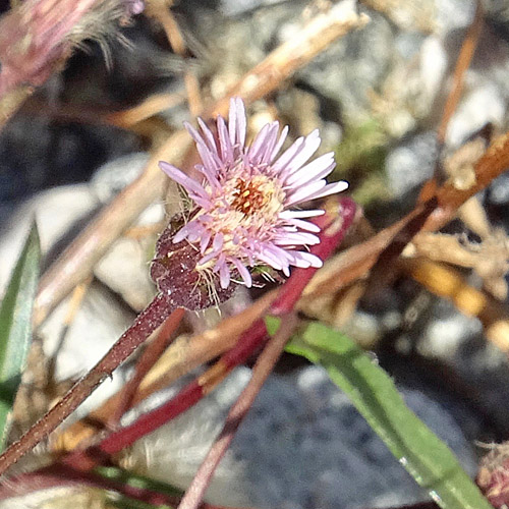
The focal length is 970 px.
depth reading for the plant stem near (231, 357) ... 0.088 m
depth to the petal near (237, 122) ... 0.074 m
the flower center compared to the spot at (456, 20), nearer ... The flower center
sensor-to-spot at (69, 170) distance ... 0.105 m
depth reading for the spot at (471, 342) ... 0.106 m
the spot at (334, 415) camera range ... 0.102 m
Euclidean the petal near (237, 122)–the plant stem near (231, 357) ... 0.024 m
